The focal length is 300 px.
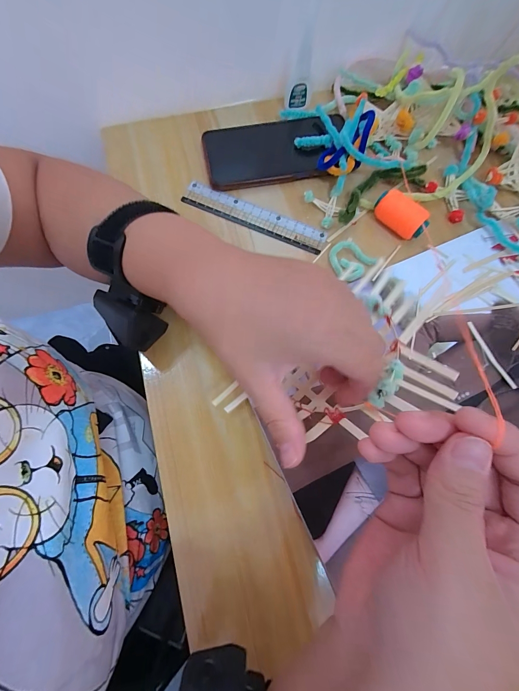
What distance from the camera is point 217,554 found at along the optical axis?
23.0cm

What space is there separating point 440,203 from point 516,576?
0.333 meters

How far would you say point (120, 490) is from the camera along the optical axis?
0.820 ft

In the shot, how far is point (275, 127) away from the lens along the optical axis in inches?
13.41

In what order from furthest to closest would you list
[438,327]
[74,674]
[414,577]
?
[438,327], [74,674], [414,577]

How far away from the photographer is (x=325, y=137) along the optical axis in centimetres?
32.7

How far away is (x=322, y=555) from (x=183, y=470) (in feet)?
0.405

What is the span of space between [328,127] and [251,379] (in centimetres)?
31.0

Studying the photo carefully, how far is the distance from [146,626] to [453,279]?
1.404 feet

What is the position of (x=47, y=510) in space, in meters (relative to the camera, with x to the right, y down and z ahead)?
(-0.116, 0.090, 0.164)

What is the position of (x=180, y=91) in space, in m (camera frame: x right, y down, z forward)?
(-0.087, -0.280, 0.330)

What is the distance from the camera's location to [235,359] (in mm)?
179

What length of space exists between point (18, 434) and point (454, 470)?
217 millimetres

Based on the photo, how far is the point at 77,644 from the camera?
6.00 inches

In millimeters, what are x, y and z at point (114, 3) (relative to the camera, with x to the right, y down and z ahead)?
(-111, -262, 229)

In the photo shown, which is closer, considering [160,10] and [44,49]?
[160,10]

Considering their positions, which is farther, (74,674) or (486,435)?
(74,674)

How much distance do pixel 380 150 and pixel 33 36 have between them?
36.2cm

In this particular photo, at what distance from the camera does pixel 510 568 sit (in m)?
0.115

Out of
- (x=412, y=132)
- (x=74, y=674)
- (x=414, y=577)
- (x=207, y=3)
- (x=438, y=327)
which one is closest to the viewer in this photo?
(x=414, y=577)

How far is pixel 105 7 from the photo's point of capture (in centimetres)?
23.6

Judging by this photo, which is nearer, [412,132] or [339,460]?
[339,460]

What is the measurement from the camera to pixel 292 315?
0.161 m
